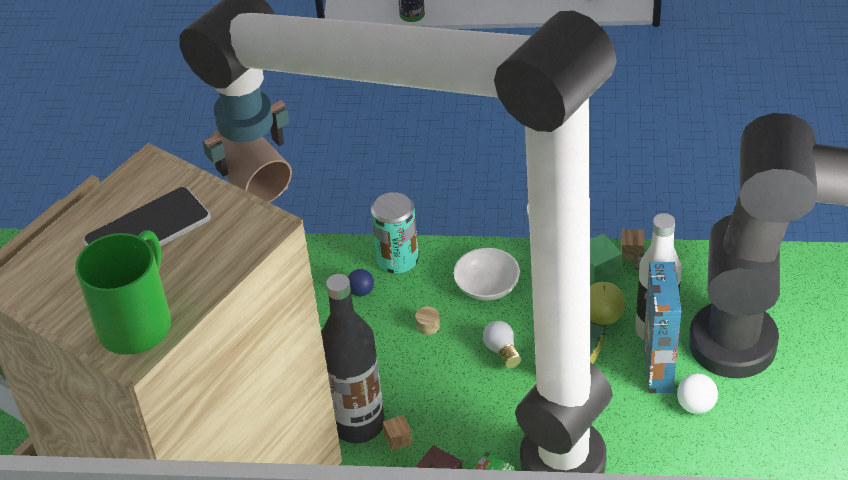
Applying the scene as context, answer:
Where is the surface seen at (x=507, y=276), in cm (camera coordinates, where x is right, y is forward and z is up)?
(12.9, 236.8, -5.7)

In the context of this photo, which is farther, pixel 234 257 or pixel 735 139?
pixel 735 139

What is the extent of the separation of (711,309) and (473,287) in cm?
37.4

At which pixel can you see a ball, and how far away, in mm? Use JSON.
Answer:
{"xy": [697, 393], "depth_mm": 2138}

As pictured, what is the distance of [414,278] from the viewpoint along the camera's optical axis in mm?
2387

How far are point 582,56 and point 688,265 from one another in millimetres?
851

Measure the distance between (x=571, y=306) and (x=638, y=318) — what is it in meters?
0.437

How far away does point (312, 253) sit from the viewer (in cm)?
243.6

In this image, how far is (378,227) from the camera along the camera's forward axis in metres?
2.327

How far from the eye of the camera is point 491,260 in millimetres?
2385

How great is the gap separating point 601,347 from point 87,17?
2.114 metres

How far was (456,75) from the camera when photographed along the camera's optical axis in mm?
1680

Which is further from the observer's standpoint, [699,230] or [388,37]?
[699,230]

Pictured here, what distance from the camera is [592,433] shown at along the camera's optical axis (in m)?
2.121

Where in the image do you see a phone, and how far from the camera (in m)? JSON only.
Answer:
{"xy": [159, 218], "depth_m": 1.811}

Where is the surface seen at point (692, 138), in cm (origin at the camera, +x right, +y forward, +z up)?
(60.9, 346.5, 23.0)

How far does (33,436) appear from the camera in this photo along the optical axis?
194.6cm

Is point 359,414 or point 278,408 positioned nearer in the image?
point 278,408

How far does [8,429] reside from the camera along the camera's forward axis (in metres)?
2.228
